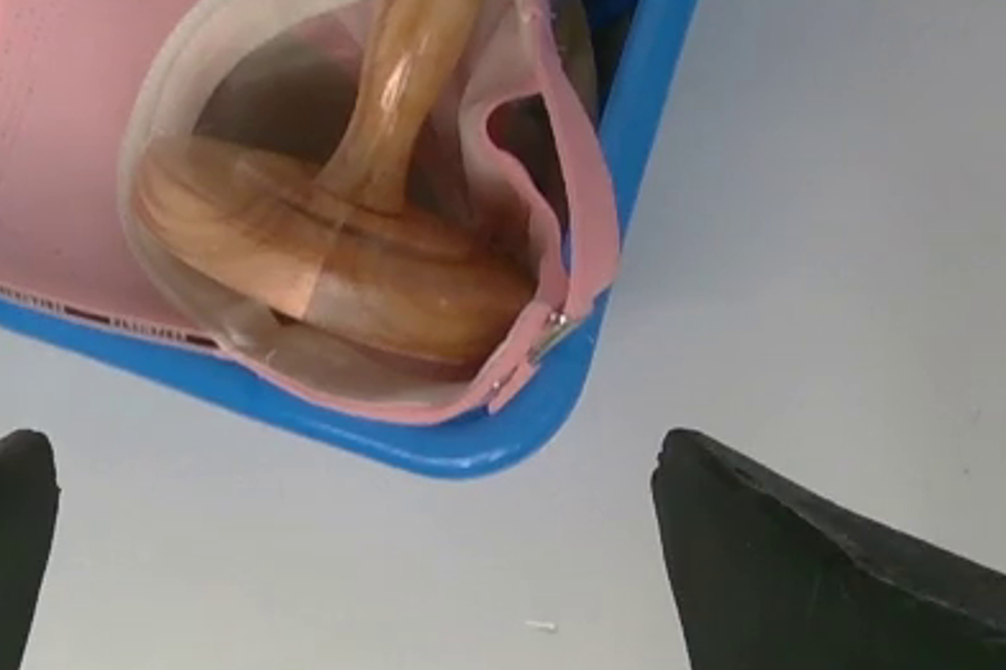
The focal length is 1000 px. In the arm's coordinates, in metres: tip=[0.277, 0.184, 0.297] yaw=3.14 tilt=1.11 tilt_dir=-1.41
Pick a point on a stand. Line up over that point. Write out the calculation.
Stand: at (357, 246)
Where the gripper would land: (571, 495)
Gap right in the image: about -0.047 m
Gap up in the image: about 0.074 m
Image right, in the arm's axes = (cos(yaw), sin(yaw)) = (cos(3.14), sin(3.14)) = (-1.000, 0.002)
Image up, in the arm's axes = (-sin(yaw), cos(yaw)) = (-0.002, -1.000)
Move = gap right * image right + gap up * image up = -0.047 * (-1.000, 0.002) + 0.074 * (-0.002, -1.000) = (0.047, -0.074) m
Goal = tip + move = (0.277, 0.184) + (0.047, -0.074) = (0.324, 0.110) m
Distance to move = sqrt(0.047^2 + (-0.074)^2) = 0.088 m
Lined up before the move (within 0.02 m)? 0.088 >= 0.02, so no
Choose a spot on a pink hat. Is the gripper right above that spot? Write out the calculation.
Pink hat: at (49, 80)
Where the gripper would land: (571, 495)
Gap right in the image: about -0.189 m
Gap up in the image: about 0.166 m
Image right, in the arm's axes = (cos(yaw), sin(yaw)) = (cos(3.14), sin(3.14)) = (-1.000, 0.002)
Image up, in the arm's axes = (-sin(yaw), cos(yaw)) = (-0.002, -1.000)
Move = gap right * image right + gap up * image up = -0.189 * (-1.000, 0.002) + 0.166 * (-0.002, -1.000) = (0.189, -0.166) m
Goal = tip + move = (0.277, 0.184) + (0.189, -0.166) = (0.466, 0.018) m
Distance to move = sqrt(0.189^2 + (-0.166)^2) = 0.252 m
Lined up (within 0.02 m)? 0.252 >= 0.02, so no
